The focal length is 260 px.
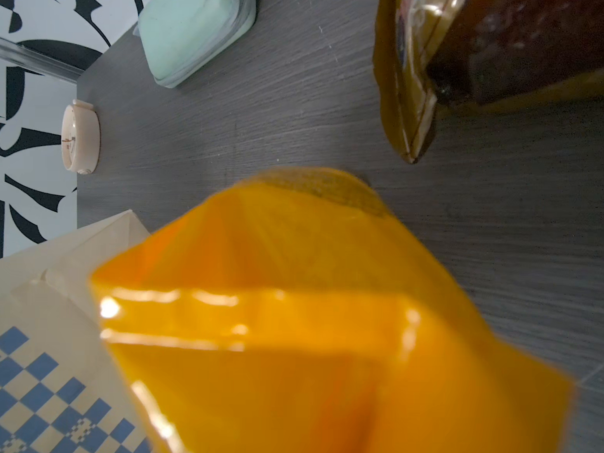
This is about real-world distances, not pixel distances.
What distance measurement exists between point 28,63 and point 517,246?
93.4 centimetres

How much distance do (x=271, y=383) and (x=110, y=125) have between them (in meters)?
0.59

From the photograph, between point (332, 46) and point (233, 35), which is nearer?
point (332, 46)

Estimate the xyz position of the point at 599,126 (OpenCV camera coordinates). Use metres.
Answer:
(0.127, -0.040, 0.117)

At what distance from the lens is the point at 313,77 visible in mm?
206

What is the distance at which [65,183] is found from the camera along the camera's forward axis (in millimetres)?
662

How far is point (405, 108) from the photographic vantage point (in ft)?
0.39

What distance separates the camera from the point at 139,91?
401 millimetres

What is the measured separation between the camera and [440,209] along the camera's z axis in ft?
0.50

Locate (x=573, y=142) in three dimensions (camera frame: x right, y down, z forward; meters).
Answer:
(0.121, -0.035, 0.122)

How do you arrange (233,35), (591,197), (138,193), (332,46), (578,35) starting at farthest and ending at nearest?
(138,193)
(233,35)
(332,46)
(591,197)
(578,35)

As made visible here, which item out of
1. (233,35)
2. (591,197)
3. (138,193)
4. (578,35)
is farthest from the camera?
(138,193)

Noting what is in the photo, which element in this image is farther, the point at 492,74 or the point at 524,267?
the point at 524,267

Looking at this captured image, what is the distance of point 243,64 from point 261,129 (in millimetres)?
69

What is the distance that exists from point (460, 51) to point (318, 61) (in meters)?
0.13

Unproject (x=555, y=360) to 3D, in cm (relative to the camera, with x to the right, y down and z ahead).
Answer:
(11.7, 5.8, 12.4)

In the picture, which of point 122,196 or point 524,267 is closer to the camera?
point 524,267

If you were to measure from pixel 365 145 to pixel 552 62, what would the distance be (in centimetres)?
9.8

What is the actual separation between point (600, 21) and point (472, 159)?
6.8cm

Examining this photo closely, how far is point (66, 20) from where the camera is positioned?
47.1 centimetres

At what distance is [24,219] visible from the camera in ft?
1.99

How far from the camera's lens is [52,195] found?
0.64 m

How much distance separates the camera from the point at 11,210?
589 mm
